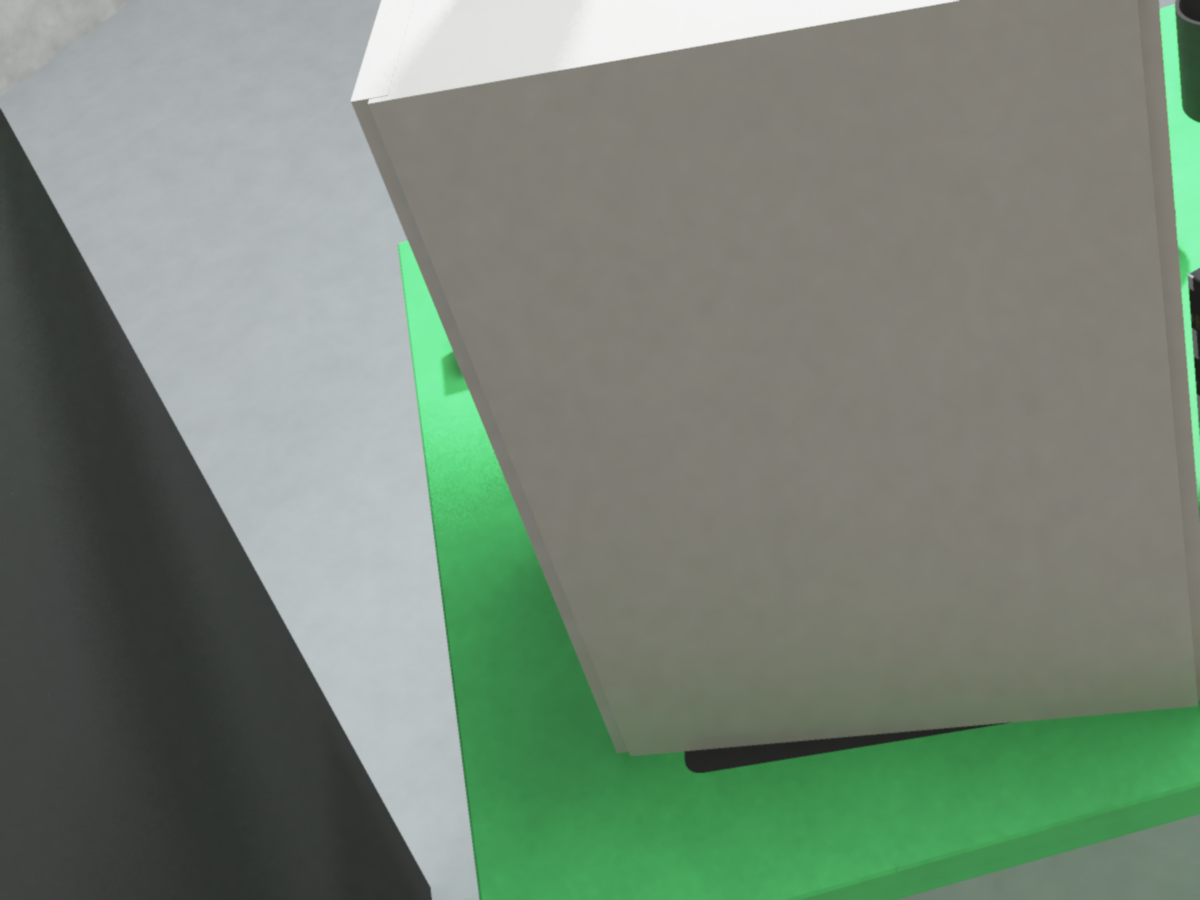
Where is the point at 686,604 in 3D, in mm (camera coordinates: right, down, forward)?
(49, 88, 1130)

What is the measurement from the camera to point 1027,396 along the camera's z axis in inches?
39.27

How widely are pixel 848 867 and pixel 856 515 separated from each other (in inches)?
8.44

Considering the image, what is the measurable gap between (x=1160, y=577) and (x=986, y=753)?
15.9cm

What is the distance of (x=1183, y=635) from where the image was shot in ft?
3.648

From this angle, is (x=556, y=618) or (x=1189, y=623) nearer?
(x=1189, y=623)

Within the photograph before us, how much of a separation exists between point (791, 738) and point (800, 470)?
9.05 inches

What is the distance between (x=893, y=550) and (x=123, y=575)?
2.268ft

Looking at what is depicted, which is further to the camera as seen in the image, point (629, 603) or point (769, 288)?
point (629, 603)

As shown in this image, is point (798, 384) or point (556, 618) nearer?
point (798, 384)

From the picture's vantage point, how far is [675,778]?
121.3cm

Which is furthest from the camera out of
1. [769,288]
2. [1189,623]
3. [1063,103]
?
[1189,623]

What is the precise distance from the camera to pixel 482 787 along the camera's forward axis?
4.090 feet

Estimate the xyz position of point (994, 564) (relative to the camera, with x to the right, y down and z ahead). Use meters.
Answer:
(0.215, 0.062, 1.085)

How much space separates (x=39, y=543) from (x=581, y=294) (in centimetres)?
56.3

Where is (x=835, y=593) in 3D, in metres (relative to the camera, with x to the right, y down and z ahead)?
(0.132, 0.080, 1.113)

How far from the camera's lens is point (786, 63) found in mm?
873

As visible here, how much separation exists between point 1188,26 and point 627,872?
30.32 inches

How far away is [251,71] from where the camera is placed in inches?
149.07

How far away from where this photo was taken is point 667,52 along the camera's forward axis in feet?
2.870

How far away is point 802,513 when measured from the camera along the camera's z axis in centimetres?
107.0

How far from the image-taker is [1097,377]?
0.985 m

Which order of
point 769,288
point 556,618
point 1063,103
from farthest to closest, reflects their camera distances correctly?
1. point 556,618
2. point 769,288
3. point 1063,103
